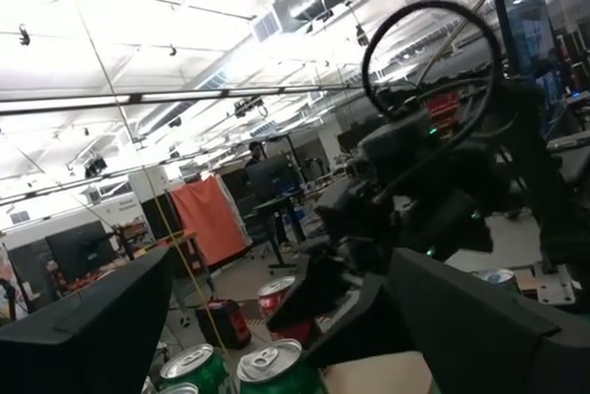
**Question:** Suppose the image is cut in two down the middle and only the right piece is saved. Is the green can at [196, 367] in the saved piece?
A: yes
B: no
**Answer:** B

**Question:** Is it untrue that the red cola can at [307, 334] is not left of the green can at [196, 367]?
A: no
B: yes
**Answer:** A

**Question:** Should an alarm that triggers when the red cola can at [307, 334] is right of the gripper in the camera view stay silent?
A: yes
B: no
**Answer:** B

